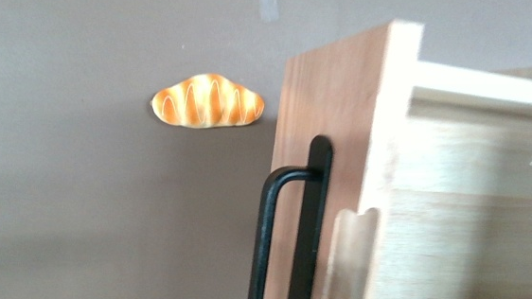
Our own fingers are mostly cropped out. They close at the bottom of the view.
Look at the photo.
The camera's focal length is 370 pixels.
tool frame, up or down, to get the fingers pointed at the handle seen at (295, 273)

Down.

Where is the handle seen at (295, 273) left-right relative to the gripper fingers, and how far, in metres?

Right 0.053 m.

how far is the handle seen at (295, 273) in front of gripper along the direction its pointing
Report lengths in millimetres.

64 mm.

